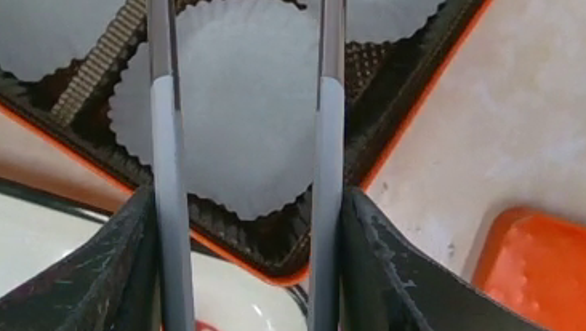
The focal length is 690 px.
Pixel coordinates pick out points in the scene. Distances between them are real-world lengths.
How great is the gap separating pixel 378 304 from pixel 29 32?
22.6 cm

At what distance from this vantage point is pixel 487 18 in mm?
315

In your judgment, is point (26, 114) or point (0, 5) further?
point (0, 5)

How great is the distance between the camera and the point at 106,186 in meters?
0.30

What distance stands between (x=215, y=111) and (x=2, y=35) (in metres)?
0.09

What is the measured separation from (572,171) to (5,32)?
0.26 meters

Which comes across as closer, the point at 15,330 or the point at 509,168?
the point at 15,330

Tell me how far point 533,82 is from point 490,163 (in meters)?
0.04

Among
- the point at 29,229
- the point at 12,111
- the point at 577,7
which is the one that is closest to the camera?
the point at 12,111

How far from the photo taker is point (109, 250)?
10.2 cm

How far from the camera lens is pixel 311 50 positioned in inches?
11.24

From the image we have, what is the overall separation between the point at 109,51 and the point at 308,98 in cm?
8.5

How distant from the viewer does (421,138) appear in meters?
0.32

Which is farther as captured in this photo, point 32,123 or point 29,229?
point 29,229

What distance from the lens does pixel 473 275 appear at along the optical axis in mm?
329

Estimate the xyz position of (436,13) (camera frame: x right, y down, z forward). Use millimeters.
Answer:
(59, -63, 282)

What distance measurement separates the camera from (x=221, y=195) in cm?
29.4

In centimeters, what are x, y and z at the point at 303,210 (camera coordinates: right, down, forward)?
(0.4, 1.8, 28.8)

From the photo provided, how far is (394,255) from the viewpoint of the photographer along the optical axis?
0.348ft

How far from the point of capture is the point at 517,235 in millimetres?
325

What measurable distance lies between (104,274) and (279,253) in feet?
0.64

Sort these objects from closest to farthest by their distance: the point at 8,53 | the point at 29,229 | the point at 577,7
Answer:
the point at 8,53 → the point at 29,229 → the point at 577,7

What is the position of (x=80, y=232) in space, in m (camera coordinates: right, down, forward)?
(-0.090, 0.028, 0.295)
